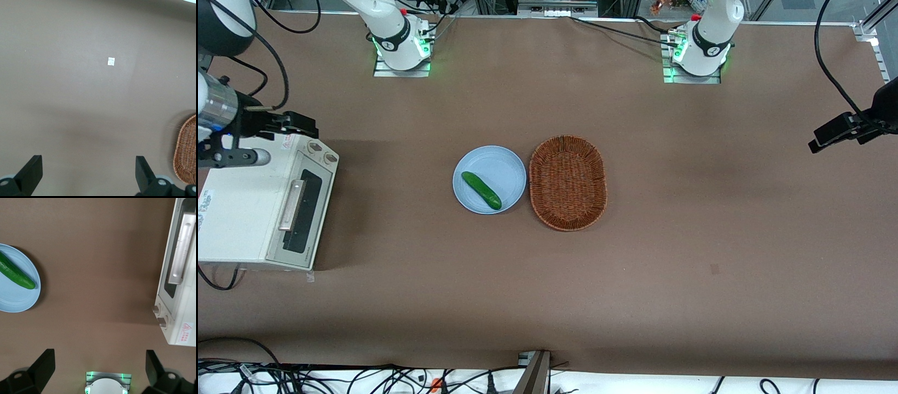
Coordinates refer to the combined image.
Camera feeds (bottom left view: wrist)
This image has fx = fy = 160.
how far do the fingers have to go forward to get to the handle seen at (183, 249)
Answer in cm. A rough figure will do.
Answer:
16
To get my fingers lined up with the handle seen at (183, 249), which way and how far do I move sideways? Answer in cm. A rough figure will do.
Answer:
right 14
